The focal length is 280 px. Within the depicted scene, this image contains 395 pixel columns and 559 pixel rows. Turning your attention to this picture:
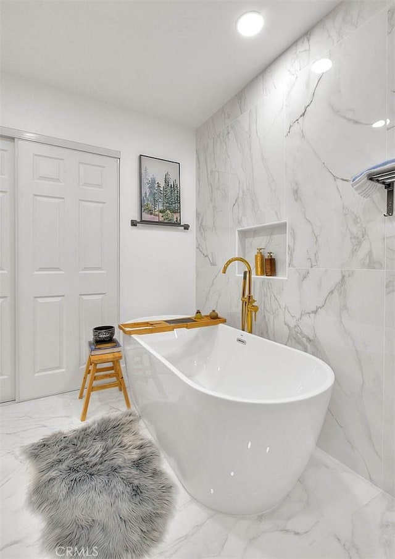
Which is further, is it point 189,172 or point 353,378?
point 189,172

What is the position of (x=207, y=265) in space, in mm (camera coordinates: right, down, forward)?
(97, -144, 2855)

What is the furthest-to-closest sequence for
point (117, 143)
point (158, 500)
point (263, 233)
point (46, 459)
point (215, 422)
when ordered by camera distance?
point (117, 143)
point (263, 233)
point (46, 459)
point (158, 500)
point (215, 422)

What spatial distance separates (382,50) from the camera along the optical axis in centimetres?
135

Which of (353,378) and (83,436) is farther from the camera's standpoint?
(83,436)

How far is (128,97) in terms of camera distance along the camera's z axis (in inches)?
97.7

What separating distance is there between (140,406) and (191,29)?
2464mm

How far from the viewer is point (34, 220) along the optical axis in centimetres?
229

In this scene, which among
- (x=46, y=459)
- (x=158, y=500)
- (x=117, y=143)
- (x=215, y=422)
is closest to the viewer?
(x=215, y=422)

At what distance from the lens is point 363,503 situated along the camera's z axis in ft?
4.31

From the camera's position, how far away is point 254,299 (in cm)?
220

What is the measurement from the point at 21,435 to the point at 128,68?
8.83 feet

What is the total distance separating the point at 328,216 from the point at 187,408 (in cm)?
129

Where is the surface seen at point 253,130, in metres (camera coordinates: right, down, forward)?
(0.44, -1.17, 2.21)

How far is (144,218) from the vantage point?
2727 millimetres

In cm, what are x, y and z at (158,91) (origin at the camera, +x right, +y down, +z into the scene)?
(-33, -159, 240)

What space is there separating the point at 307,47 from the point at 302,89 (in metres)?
0.24

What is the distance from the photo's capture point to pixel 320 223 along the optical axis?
168 centimetres

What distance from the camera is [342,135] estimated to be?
1.55m

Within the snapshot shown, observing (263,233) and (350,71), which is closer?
(350,71)

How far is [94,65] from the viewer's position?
82.4 inches

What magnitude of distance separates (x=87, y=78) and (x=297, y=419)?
2.72 metres

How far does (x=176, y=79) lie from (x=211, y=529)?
2.84 m
